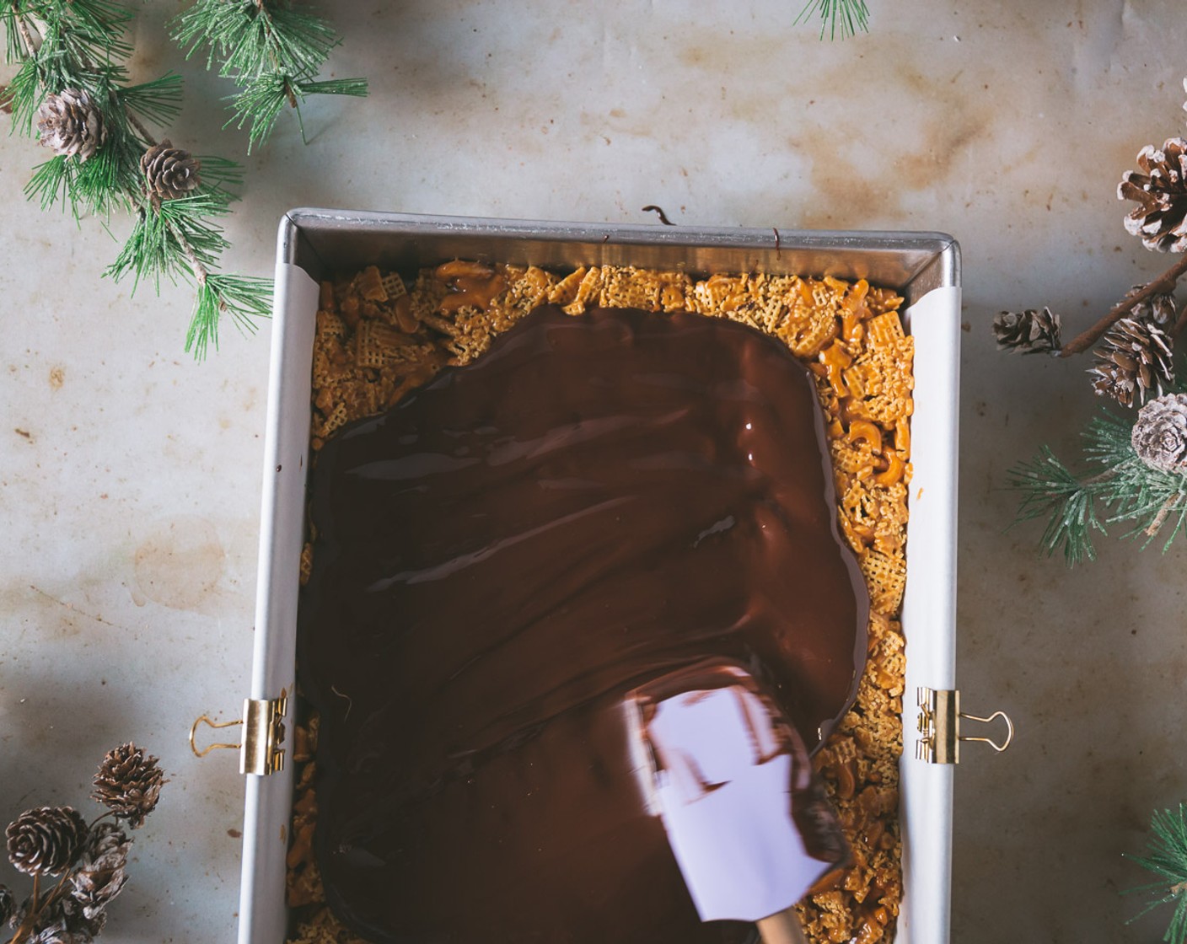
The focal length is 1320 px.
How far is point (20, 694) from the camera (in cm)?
54.0
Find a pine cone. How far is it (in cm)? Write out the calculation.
Position in the image: (101, 869)
Opposite edges: (86, 917), (115, 825)
Size in pixels = sqrt((115 - 86)**2 + (917 - 825)**2) = 96 px
True size ~ 3.7 cm
Depth = focal length * true size / size in pixels = 1320 * 3.7 / 96 = 50.9 cm
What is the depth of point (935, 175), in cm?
55.5
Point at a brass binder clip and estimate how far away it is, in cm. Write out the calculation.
Position in the image: (255, 735)
Opposite edges: (190, 749), (284, 728)
Size in pixels = sqrt((284 - 190)**2 + (749 - 728)**2) = 96 px
True size ~ 3.3 cm
Depth = focal length * true size / size in pixels = 1320 * 3.3 / 96 = 45.4 cm
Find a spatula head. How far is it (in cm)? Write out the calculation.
Position in the image: (733, 791)
Opposite edges: (678, 673), (787, 908)
Size in pixels = sqrt((787 - 678)**2 + (908 - 673)**2) = 259 px
True size ~ 9.3 cm
Depth = focal length * true size / size in pixels = 1320 * 9.3 / 259 = 47.4 cm
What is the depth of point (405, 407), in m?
0.50
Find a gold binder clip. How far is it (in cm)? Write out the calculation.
Position in the image: (948, 726)
Opposite edges: (919, 721), (1012, 737)
Size in pixels = sqrt((1012 - 919)**2 + (737 - 721)**2) = 94 px
True size ~ 3.4 cm
Depth = focal length * true size / size in pixels = 1320 * 3.4 / 94 = 47.7 cm
